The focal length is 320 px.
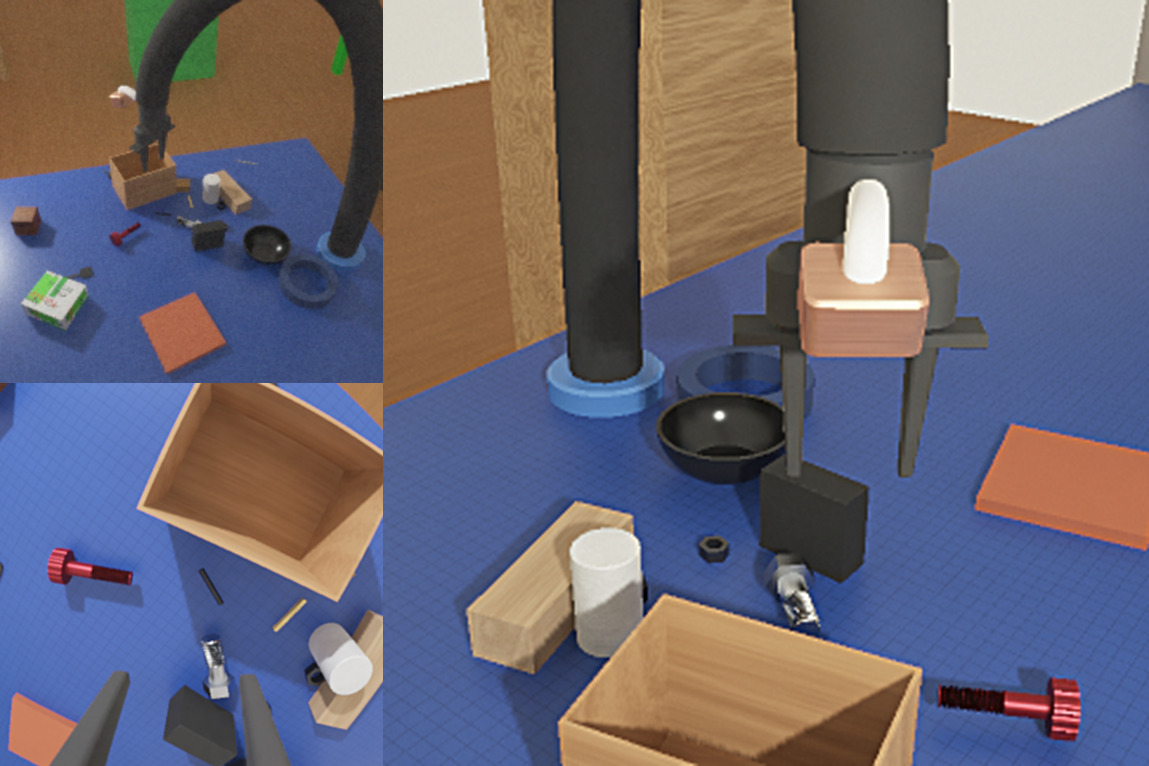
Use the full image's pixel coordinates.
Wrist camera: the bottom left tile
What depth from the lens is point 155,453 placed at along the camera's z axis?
0.23 m

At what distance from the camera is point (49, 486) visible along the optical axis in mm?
237

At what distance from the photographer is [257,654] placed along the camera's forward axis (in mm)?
269

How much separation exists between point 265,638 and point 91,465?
0.666 ft

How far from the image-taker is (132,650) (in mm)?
275

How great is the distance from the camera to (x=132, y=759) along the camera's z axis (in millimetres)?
319

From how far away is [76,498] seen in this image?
0.783 ft

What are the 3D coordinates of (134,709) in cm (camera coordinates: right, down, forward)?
(-5.9, 13.6, 29.5)

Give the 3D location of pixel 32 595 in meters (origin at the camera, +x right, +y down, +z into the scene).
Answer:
(-0.146, 0.020, 0.266)

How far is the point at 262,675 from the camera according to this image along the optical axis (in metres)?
0.28

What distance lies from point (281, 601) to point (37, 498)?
0.731 ft

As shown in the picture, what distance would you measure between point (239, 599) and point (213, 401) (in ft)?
0.51

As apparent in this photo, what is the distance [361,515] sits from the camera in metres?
0.17
